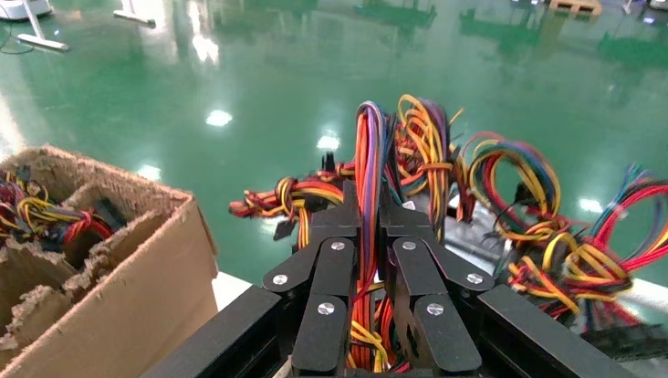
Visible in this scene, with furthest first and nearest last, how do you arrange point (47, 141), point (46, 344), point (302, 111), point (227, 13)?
point (227, 13) → point (302, 111) → point (47, 141) → point (46, 344)

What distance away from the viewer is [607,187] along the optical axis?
2350 mm

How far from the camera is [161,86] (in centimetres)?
272.6

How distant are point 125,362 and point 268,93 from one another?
2.526m

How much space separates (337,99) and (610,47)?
10.704ft

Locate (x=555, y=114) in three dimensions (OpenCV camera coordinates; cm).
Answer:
(167.5, -56.3, 296.8)

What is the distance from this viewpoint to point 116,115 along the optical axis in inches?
94.25

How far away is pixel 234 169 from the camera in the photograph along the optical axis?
6.828ft

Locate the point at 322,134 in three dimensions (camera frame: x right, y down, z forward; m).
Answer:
(-0.068, -0.326, 2.401)

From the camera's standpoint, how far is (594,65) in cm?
370.2

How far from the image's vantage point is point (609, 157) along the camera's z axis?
8.427 ft

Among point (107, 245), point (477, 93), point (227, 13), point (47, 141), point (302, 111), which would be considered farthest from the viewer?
point (227, 13)

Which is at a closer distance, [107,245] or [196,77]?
[107,245]

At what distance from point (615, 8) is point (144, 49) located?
5.736 metres

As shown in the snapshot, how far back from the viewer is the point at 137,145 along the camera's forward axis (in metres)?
2.179

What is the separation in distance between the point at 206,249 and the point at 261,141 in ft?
5.999

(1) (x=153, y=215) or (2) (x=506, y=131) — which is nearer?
(1) (x=153, y=215)

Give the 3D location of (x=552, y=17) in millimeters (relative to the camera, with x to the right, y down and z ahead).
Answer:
(2646, -2073, 4737)

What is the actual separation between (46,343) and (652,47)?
5442 mm

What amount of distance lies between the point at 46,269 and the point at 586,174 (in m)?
2.763

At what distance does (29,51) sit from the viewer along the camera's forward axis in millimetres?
3029

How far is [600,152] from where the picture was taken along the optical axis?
261.6cm

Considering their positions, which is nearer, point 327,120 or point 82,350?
point 82,350
